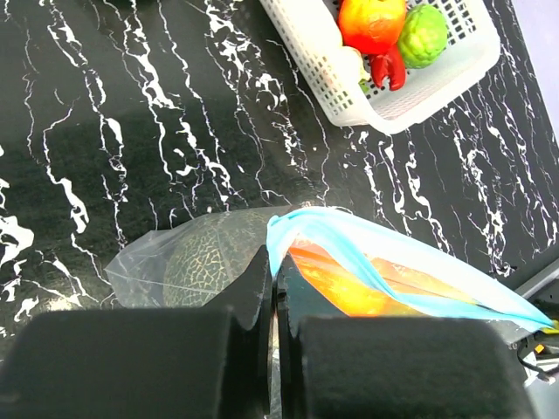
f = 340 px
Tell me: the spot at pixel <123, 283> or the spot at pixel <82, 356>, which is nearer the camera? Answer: spot at pixel <82, 356>
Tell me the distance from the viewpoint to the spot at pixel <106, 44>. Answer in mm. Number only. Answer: 341
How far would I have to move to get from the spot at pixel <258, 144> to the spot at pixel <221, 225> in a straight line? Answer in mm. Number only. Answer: 106
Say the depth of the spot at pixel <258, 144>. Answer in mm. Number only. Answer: 398
